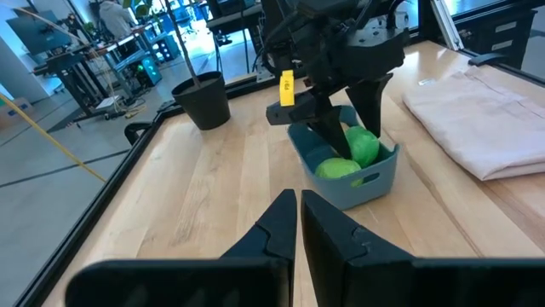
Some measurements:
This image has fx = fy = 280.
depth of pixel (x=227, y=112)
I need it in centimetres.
64.3 cm
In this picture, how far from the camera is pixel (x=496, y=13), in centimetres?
66.2 cm
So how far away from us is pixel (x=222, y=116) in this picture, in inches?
24.8 in
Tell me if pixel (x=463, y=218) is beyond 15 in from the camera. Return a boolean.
false
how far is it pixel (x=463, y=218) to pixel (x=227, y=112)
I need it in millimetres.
503 mm
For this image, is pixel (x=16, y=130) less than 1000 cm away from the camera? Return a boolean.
true
